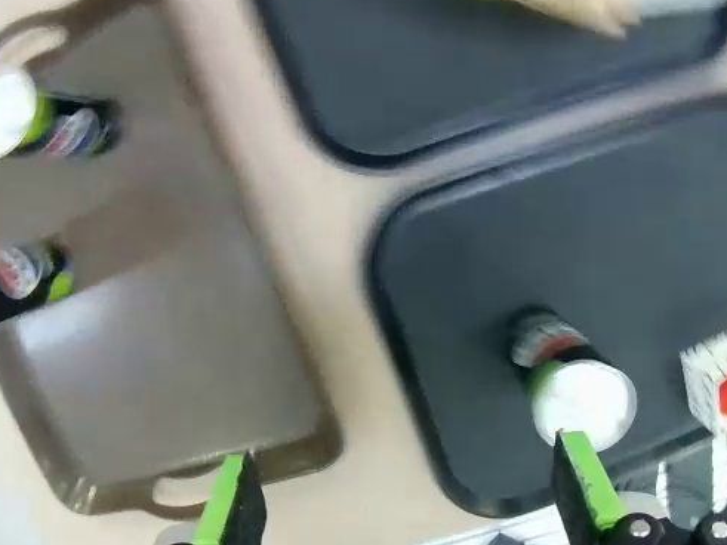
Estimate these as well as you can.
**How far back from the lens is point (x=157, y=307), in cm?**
38.4 centimeters.

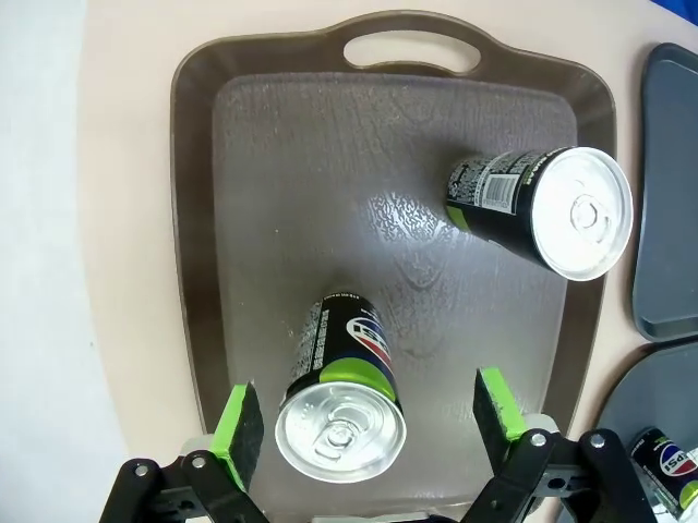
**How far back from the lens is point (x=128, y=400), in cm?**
27.3 centimeters.

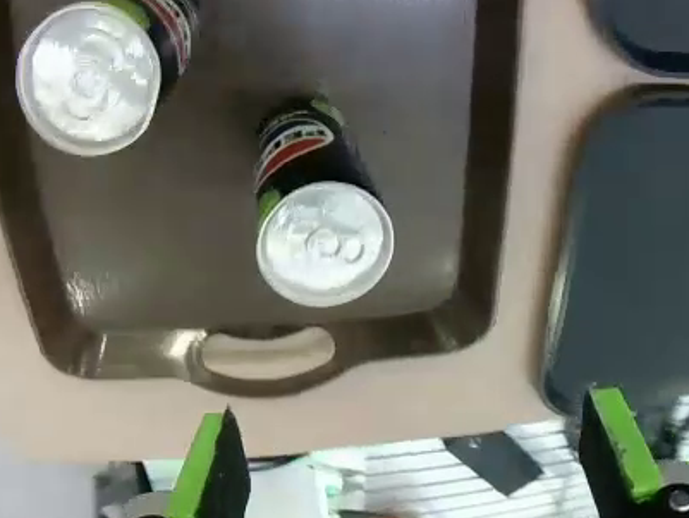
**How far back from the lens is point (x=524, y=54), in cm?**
32.6 centimeters.

